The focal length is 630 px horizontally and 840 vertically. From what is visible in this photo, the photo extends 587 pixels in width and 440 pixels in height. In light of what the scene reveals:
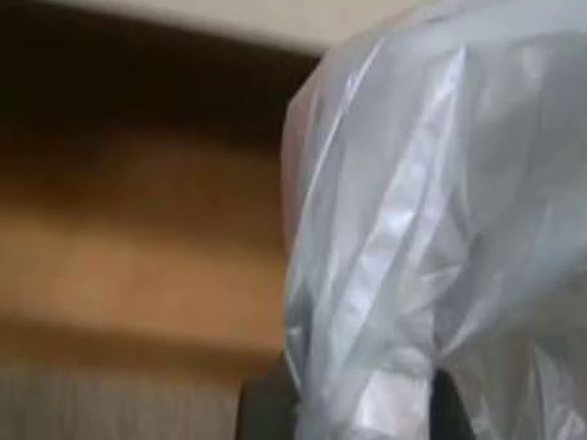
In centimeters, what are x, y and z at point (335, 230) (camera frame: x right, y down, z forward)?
(0.8, 0.2, 12.5)

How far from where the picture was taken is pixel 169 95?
657mm

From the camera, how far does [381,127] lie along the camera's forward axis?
128 millimetres

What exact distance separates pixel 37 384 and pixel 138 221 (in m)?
0.135

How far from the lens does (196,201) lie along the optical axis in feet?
1.915

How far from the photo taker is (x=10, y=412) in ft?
1.629

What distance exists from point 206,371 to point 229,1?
0.860 ft

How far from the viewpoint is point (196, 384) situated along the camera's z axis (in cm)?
54.0

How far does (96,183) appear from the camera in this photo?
569 millimetres

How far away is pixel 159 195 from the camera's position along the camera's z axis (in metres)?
0.578

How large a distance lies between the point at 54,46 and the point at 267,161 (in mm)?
244

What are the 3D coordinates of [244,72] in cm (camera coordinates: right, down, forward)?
(-5.3, -12.1, 70.4)

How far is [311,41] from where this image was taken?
36.5 cm

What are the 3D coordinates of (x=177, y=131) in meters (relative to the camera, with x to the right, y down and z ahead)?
(-0.116, -0.065, 0.630)

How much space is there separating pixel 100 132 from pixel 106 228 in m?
0.094

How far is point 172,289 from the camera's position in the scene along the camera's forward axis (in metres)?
0.523

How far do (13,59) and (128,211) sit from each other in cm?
18.4

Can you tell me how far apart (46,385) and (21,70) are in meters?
0.250
